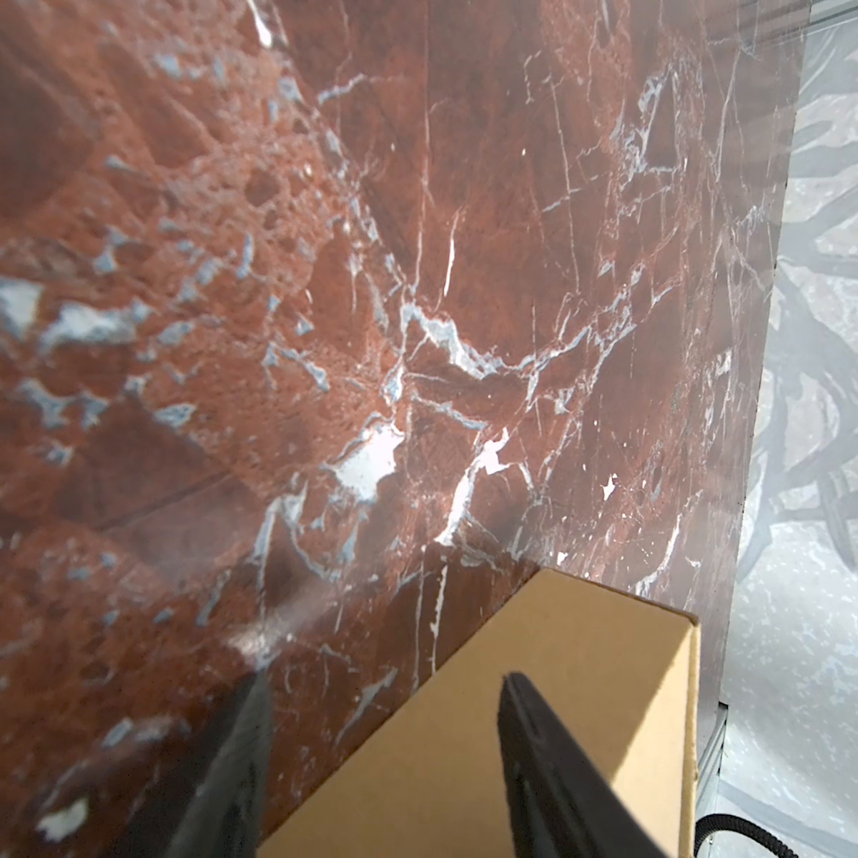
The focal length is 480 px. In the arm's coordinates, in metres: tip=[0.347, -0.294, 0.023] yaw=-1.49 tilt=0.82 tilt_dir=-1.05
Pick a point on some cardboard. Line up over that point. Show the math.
Cardboard: pixel (605, 651)
Where the gripper would land: (317, 660)
Error right in the image ~ 0.076 m
Error up in the image ~ -0.016 m
Image right, in the arm's axes = (cos(yaw), sin(yaw)) = (cos(-1.49), sin(-1.49)) = (0.081, -0.997)
Image up, in the arm's axes = (-sin(yaw), cos(yaw)) = (0.997, 0.081)
Move = error right * image right + error up * image up = 0.076 * (0.081, -0.997) + (-0.016) * (0.997, 0.081) = (-0.010, -0.077) m
Goal = tip + move = (0.347, -0.294) + (-0.010, -0.077) = (0.337, -0.371) m
Distance to move = sqrt((-0.010)**2 + (-0.077)**2) = 0.078 m
Already lined up (within 0.02 m)? 0.078 >= 0.02, so no
